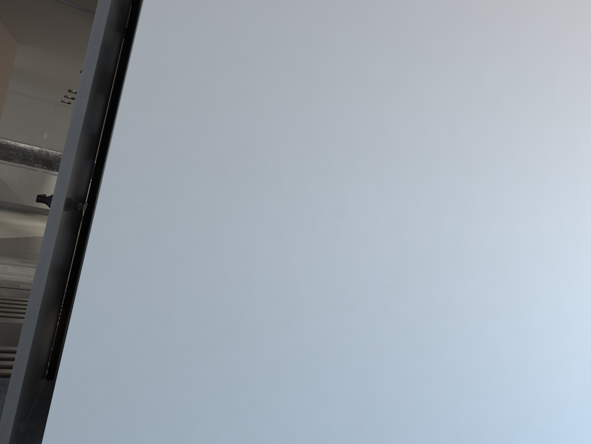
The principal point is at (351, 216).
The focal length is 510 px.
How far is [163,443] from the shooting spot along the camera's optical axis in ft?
4.68

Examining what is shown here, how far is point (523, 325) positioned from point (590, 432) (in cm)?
63

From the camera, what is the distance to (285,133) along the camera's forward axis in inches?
59.8

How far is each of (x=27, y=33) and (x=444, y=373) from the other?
243 inches

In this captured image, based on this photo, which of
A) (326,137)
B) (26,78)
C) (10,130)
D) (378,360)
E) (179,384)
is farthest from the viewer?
(10,130)

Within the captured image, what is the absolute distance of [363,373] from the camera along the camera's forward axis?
5.49ft

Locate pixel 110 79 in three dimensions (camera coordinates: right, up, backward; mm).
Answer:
(-1185, 676, -2500)

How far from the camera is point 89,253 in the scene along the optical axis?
1.32 metres

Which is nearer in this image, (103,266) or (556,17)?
(103,266)

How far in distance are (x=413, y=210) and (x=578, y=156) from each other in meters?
0.78

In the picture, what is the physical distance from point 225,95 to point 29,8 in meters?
4.58

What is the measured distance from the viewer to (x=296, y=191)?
5.07 ft

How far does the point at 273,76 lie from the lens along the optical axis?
1.49m

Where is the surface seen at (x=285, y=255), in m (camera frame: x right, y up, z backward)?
(-0.20, -0.12, -1.54)

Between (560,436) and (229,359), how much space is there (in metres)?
1.42

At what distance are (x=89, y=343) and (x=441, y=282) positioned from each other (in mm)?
1105

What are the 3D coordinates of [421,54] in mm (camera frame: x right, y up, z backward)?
(235, 540, -1691)

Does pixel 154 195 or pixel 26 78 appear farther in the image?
pixel 26 78

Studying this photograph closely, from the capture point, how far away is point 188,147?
141 cm

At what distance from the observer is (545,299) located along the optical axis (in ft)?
6.51

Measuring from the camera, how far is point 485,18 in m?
1.79

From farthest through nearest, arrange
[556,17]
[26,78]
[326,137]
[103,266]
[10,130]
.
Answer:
1. [10,130]
2. [26,78]
3. [556,17]
4. [326,137]
5. [103,266]

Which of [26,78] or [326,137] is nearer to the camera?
[326,137]
